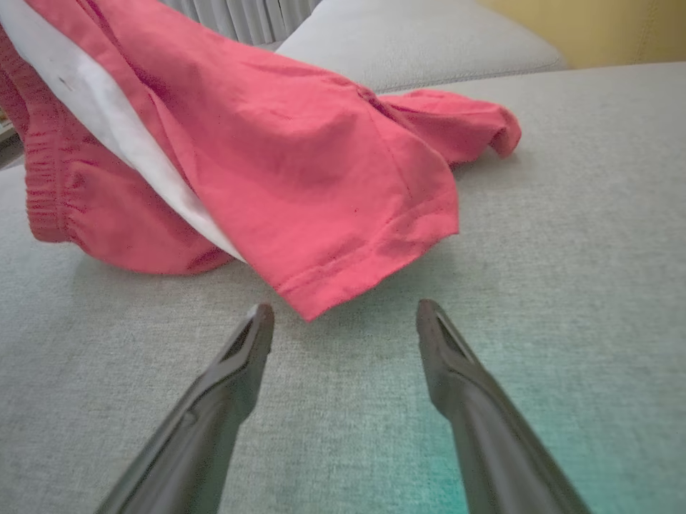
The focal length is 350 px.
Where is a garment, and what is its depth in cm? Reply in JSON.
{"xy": [311, 161], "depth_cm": 16.2}
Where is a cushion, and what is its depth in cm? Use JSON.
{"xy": [610, 280], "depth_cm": 14.7}
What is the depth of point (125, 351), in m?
0.17
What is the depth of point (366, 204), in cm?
15.5
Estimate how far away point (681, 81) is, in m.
0.28
